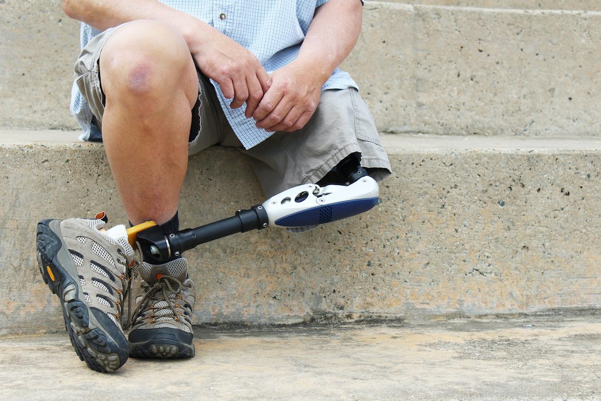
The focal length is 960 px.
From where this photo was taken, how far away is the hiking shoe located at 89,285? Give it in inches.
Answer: Somewhere near 68 in.
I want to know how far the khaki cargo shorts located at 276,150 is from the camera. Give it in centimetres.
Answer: I'd say 205 cm.
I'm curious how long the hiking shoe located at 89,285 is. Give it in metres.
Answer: It's about 0.28 m long.
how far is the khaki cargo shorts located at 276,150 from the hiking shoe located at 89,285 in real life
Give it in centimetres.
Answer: Roughly 53 cm in a straight line.
